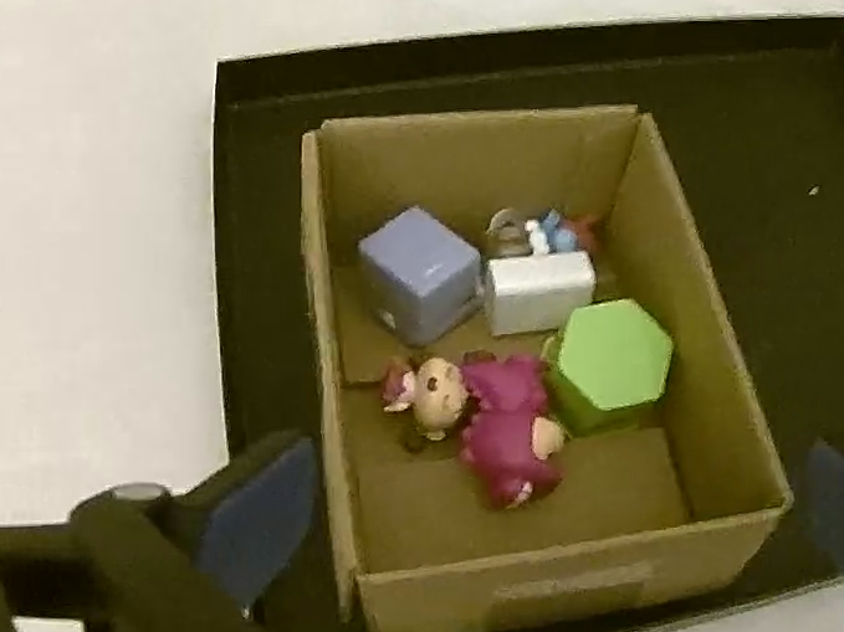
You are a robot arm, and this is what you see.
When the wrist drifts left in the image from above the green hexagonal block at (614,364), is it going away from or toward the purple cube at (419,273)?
Toward.
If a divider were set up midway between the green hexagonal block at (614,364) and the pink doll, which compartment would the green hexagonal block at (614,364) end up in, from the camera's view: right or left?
Right.
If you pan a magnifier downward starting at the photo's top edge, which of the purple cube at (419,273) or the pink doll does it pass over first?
The purple cube.
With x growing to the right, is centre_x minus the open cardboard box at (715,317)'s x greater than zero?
No.
